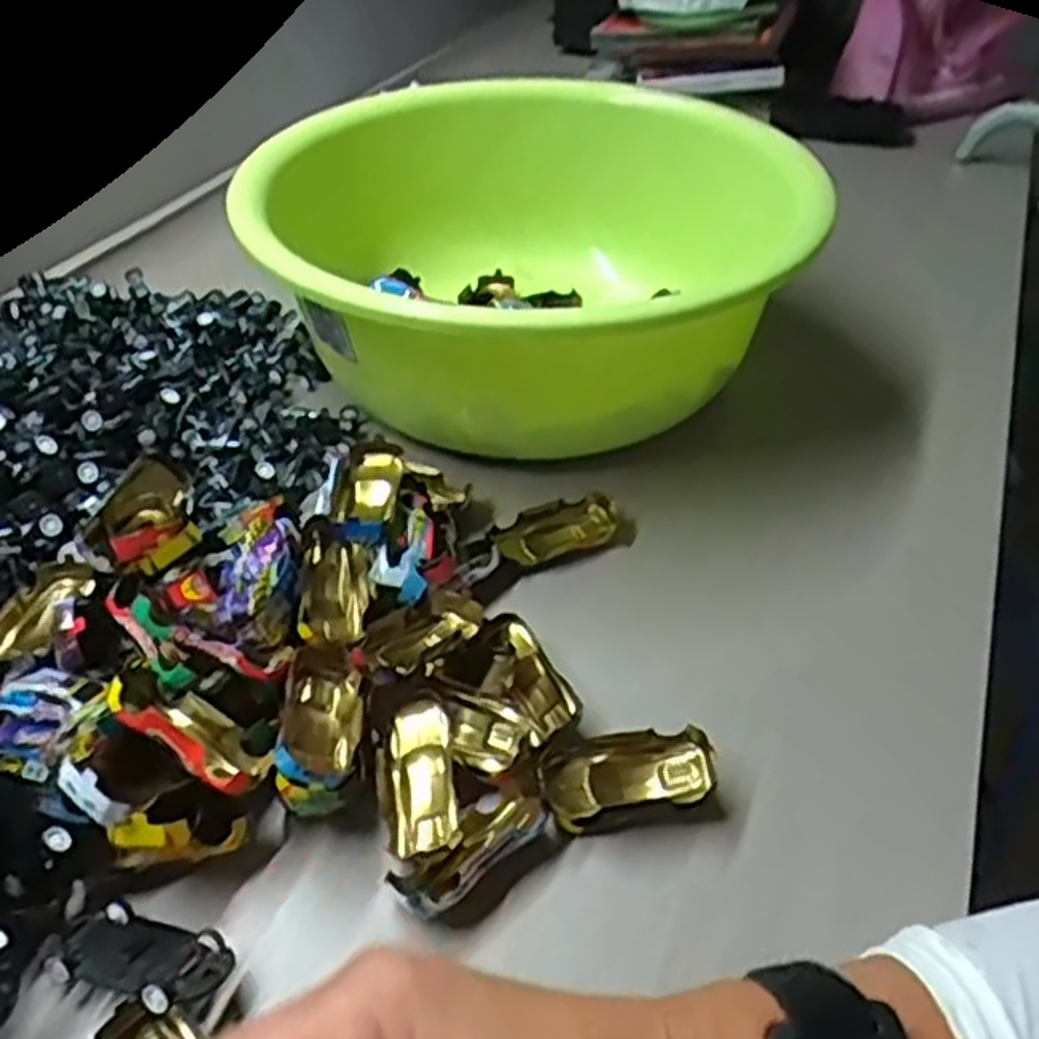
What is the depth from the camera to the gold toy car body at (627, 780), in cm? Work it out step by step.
Opposite edges: (543, 798), (714, 753)
True size across the view: about 6.8 cm
Size in the image = sqrt((714 - 543)^2 + (798 - 753)^2) = 177 px
Focal length: about 990 px
Distance = focal length * true size / size in the image = 990 * 6.8 / 177 = 38.0 cm
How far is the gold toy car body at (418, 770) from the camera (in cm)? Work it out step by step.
Opposite edges: (408, 705), (423, 856)
True size across the view: about 5.9 cm
Size in the image = sqrt((423 - 408)^2 + (856 - 705)^2) = 152 px
Distance = focal length * true size / size in the image = 990 * 5.9 / 152 = 38.4 cm
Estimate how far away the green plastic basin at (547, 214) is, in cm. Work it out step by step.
Opposite edges: (226, 214), (837, 214)
True size across the view: about 35.4 cm
Size in the image = 837 - 226 = 611 px
Distance = focal length * true size / size in the image = 990 * 35.4 / 611 = 57.4 cm
